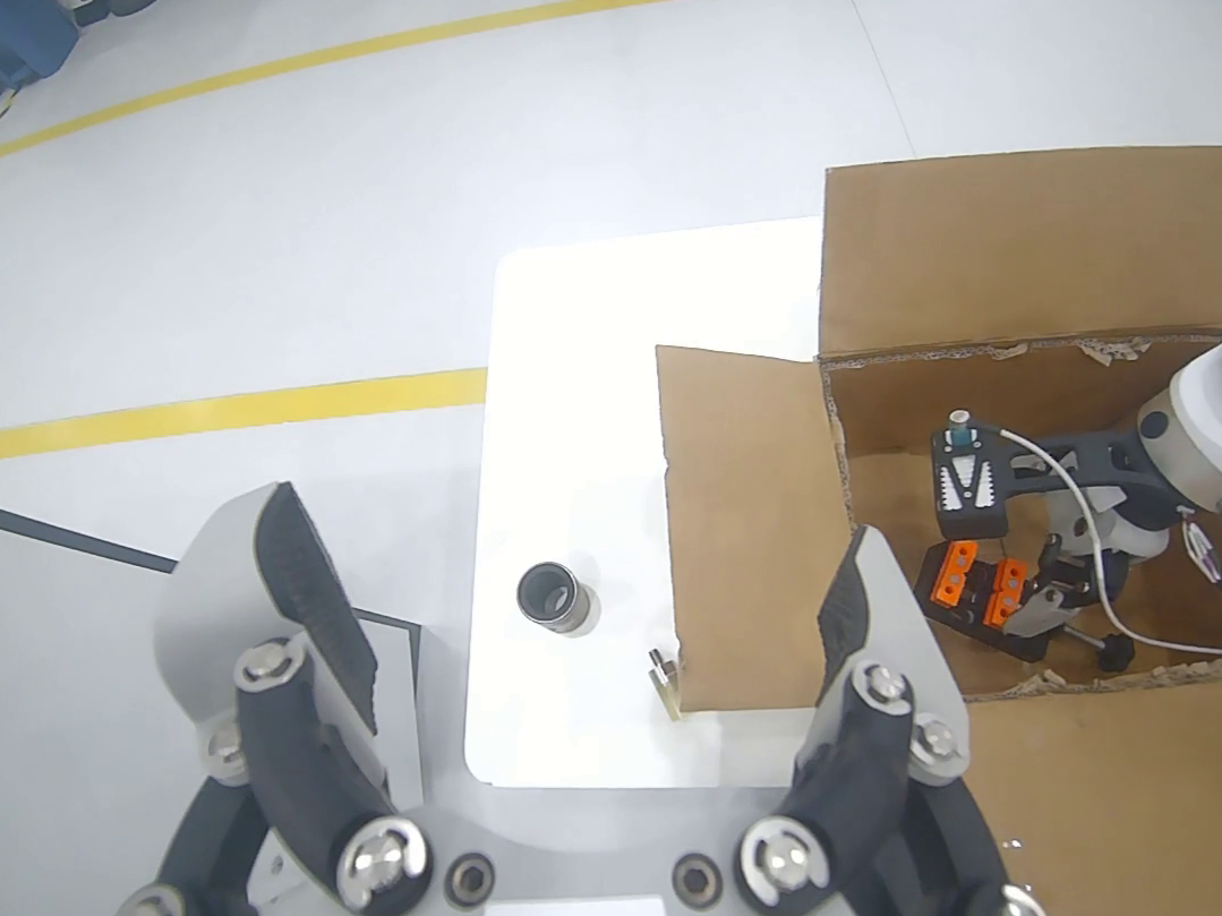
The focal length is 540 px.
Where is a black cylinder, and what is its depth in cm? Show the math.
Position in the image: (555, 597)
Endpoints: (538, 623), (577, 579)
Span in the image = √((577 − 538)² + (623 − 579)²) = 59 px
Physical span ≈ 4.7 cm
Distance from the camera = focal length × physical span ÷ span in the image = 540 × 4.7 ÷ 59 = 43.0 cm
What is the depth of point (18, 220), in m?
1.784
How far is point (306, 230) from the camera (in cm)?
157.1
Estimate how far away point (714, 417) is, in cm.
35.1
